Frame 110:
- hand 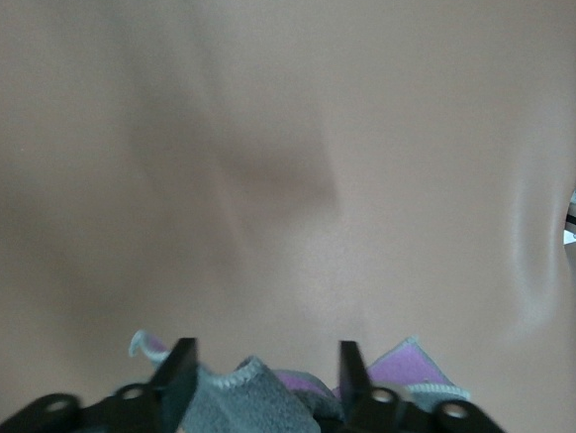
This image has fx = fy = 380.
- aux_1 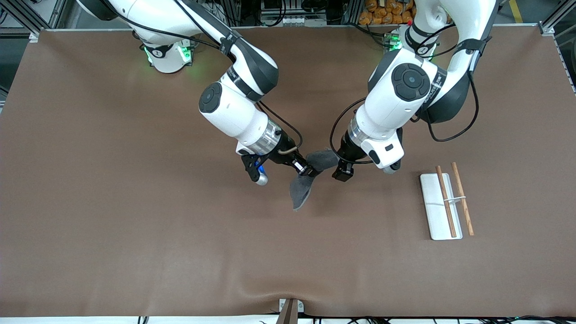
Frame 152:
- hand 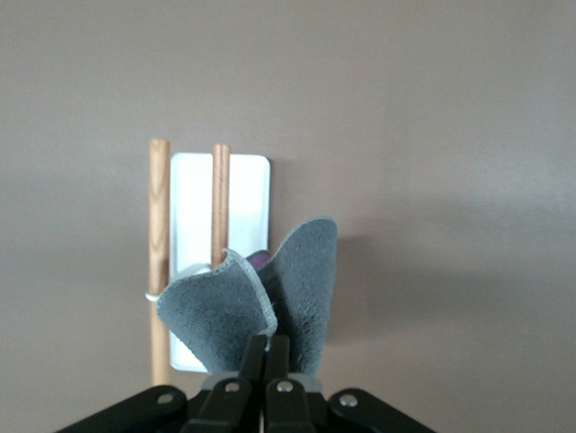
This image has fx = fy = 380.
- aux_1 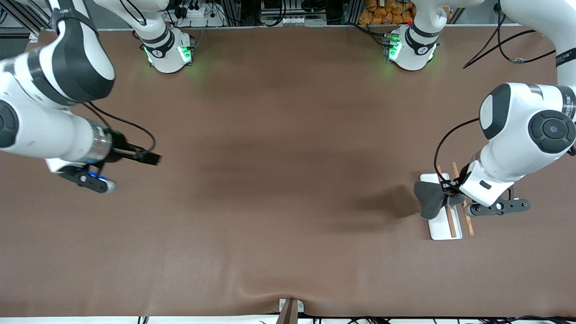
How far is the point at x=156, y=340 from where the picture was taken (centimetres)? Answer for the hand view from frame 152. approximately 29.7 cm
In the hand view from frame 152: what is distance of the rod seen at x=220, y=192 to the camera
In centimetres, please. approximately 31.0 cm
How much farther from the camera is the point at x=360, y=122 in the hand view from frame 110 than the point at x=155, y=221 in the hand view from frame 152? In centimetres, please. 11.6 cm
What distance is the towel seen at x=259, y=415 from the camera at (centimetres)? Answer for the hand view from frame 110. approximately 14.7 cm
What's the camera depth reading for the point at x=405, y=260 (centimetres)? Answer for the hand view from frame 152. approximately 40.4 cm
